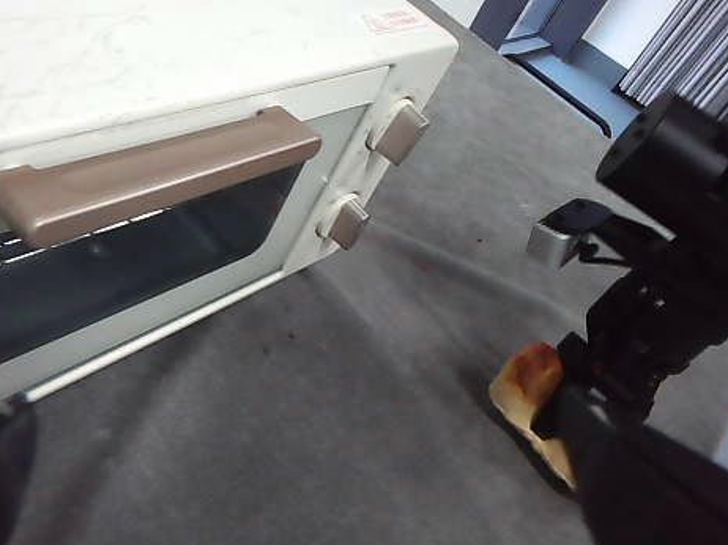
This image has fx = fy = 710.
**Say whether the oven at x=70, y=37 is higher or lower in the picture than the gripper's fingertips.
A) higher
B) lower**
A)

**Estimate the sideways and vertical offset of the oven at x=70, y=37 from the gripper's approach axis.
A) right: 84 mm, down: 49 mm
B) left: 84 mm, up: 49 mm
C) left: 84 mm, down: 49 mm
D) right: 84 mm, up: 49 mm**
B)

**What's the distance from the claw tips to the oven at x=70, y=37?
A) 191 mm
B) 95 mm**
A)

